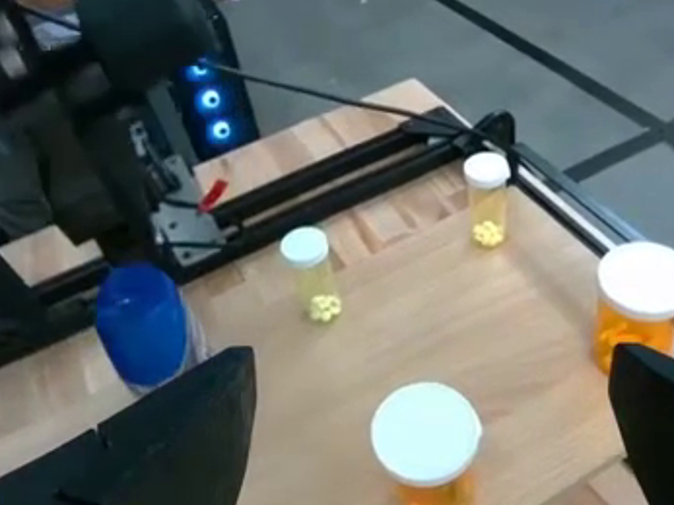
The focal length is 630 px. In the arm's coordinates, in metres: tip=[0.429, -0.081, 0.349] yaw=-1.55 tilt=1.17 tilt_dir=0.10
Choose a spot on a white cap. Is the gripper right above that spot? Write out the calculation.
White cap: pixel (424, 422)
Spot straight below the gripper: below the picture
Error right in the picture ≈ -0.019 m
Error up in the picture ≈ 0.080 m
Picture right, in the arm's axes = (cos(yaw), sin(yaw)) = (cos(-1.55), sin(-1.55)) = (0.021, -1.000)
Picture up, in the arm's axes = (-sin(yaw), cos(yaw)) = (1.000, 0.021)
Move = error right * picture right + error up * picture up = -0.019 * (0.021, -1.000) + 0.080 * (1.000, 0.021) = (0.080, 0.021) m
Target = tip + move = (0.429, -0.081) + (0.080, 0.021) = (0.509, -0.060) m
Length of the move = sqrt(0.080^2 + 0.021^2) = 0.083 m
Lined up (within 0.02 m)? 0.083 >= 0.02, so no
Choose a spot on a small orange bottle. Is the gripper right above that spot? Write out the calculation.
Small orange bottle: pixel (649, 278)
Spot straight below the gripper: below the picture
Error right in the picture ≈ 0.091 m
Error up in the picture ≈ 0.148 m
Picture right, in the arm's axes = (cos(yaw), sin(yaw)) = (cos(-1.55), sin(-1.55)) = (0.021, -1.000)
Picture up, in the arm's axes = (-sin(yaw), cos(yaw)) = (1.000, 0.021)
Move = error right * picture right + error up * picture up = 0.091 * (0.021, -1.000) + 0.148 * (1.000, 0.021) = (0.150, -0.088) m
Target = tip + move = (0.429, -0.081) + (0.150, -0.088) = (0.579, -0.169) m
Length of the move = sqrt(0.150^2 + (-0.088)^2) = 0.174 m
Lined up (within 0.02 m)? 0.174 >= 0.02, so no
